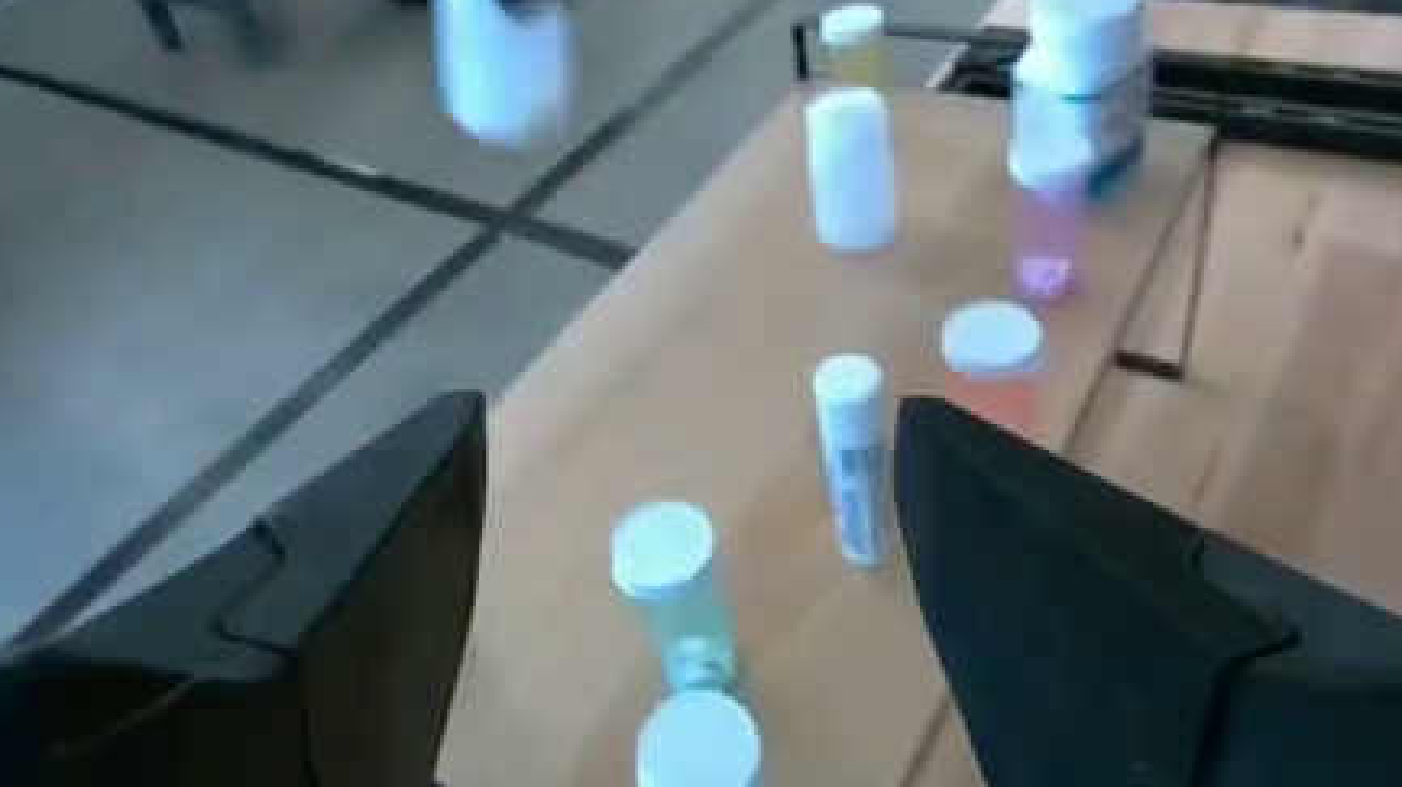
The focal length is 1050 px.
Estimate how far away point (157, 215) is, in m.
2.71
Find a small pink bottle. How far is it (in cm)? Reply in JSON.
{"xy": [1050, 157], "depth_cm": 41.3}
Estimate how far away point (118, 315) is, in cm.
237.0
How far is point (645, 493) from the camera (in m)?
0.36
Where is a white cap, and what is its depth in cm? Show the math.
Location: (697, 736)
Edge pixels: (636, 754), (759, 754)
Apparent size = 759 - 636 = 123 px
Real size ~ 2.6 cm
Depth = focal length * real size / apparent size = 1050 * 2.6 / 123 = 22.2 cm
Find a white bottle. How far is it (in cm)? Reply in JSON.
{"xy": [503, 43], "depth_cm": 26.9}
